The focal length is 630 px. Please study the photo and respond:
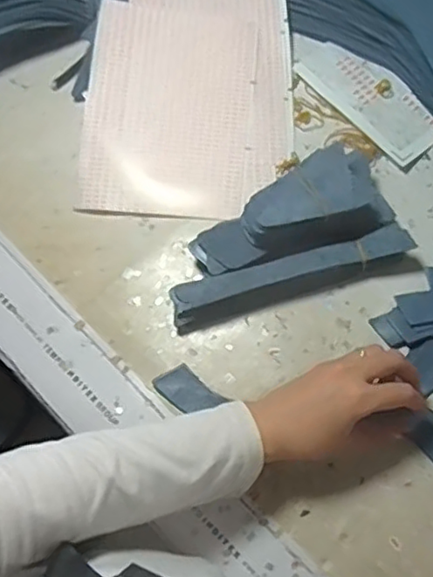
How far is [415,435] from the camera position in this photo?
487mm

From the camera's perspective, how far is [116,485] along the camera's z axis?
1.321ft

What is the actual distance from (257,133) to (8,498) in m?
0.375

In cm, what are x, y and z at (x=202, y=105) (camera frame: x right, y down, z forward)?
(-1.2, -16.9, 59.7)

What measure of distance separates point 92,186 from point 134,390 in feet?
0.623

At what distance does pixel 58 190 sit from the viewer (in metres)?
0.592

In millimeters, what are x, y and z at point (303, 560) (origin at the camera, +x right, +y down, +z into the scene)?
(66, 206, 467)

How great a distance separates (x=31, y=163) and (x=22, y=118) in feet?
0.169

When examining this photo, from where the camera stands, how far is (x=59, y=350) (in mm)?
541

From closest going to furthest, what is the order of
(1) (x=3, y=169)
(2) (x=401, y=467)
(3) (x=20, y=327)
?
(2) (x=401, y=467) < (3) (x=20, y=327) < (1) (x=3, y=169)

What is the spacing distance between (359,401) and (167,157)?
0.286 meters

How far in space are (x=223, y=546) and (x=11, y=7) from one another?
492 millimetres

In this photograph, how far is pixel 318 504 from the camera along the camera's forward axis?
48.0 centimetres

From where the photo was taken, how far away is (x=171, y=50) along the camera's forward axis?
1.992 feet

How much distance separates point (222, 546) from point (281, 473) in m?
0.070

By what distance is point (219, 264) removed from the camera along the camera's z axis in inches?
20.76

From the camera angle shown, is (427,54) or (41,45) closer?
(427,54)

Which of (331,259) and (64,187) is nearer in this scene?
(331,259)

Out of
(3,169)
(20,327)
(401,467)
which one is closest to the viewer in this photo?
(401,467)

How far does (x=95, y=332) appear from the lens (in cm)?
54.5

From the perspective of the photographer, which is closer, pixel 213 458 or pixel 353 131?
pixel 213 458

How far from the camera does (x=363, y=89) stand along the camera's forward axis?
596 millimetres

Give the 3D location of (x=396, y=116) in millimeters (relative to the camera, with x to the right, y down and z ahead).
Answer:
(168, -160, 584)
